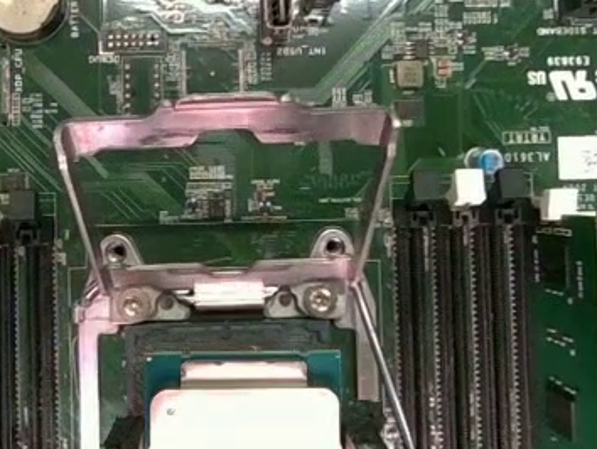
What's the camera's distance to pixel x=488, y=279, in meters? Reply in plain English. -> From the lens, pixel x=488, y=279 is about 0.179 meters away.
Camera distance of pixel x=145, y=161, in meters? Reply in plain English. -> The distance from the camera to pixel x=145, y=161 is 0.170 meters.
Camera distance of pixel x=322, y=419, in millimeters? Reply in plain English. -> From the viewpoint of this photo, pixel x=322, y=419 is 155 millimeters away.
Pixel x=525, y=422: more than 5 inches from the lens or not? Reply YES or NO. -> YES
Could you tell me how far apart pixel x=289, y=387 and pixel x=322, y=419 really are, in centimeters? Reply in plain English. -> As the crow flies, pixel x=289, y=387 to pixel x=322, y=419 is 1.0 centimeters.
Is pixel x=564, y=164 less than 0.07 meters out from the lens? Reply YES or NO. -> NO
